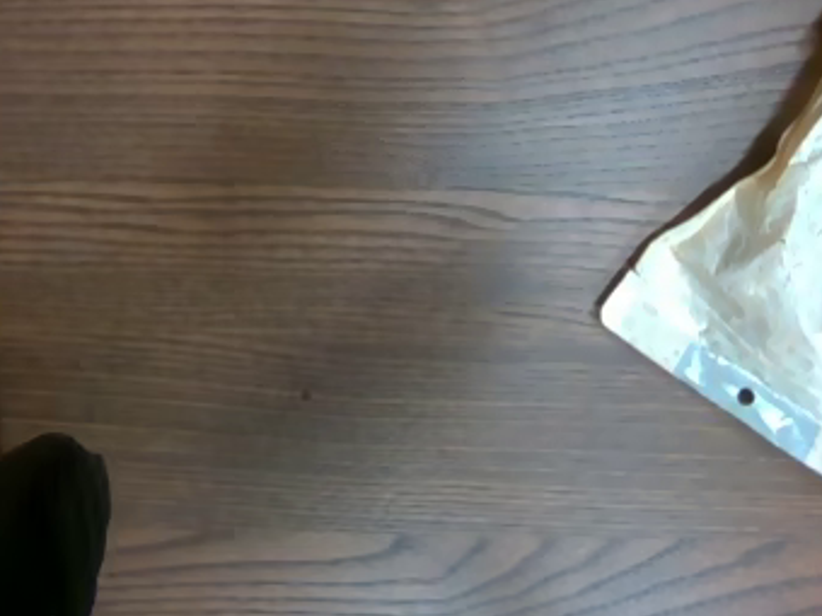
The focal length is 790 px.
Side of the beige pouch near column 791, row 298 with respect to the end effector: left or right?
right

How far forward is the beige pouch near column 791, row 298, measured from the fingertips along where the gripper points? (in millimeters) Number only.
209

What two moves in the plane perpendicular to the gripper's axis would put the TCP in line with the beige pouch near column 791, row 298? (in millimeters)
136 to the right and 110 down

